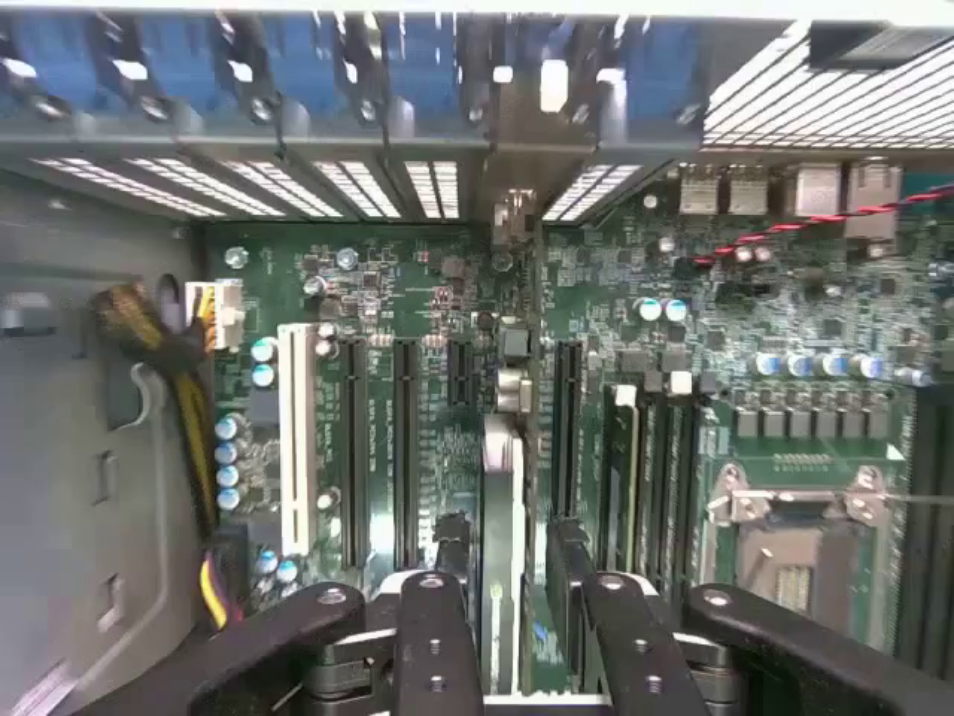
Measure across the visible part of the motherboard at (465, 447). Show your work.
True size ~ 27.5 cm
Endpoints: (219, 476), (915, 395)
Apparent size = sqrt((915 - 219)**2 + (476 - 395)**2) = 701 px
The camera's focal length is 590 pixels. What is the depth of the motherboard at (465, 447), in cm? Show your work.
Distance from the camera = focal length * true size / apparent size = 590 * 27.5 / 701 = 23.1 cm
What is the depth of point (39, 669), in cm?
14.5
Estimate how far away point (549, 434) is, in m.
0.228
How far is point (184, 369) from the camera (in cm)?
17.2
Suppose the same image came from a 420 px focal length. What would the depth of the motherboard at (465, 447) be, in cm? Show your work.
Distance from the camera = focal length * true size / apparent size = 420 * 27.5 / 701 = 16.5 cm
